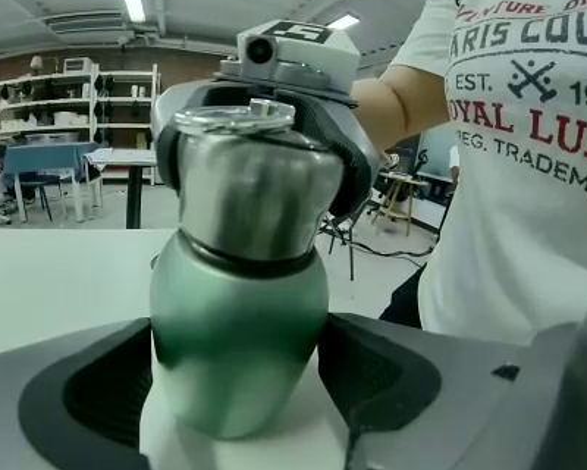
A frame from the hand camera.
1. depth from camera for pixel <298, 100>
~0.4 feet
2. Tell me the distance between pixel <154, 71> and pixel <97, 100>.
~3.4 feet
3. Find which of pixel <423, 250> and pixel <272, 276> lies farther from the camera.
Pixel <423, 250>
4. What's the range from the camera to pixel <97, 100>?
~7.0 feet
5. Camera distance of pixel <345, 297>?
~5.1 feet
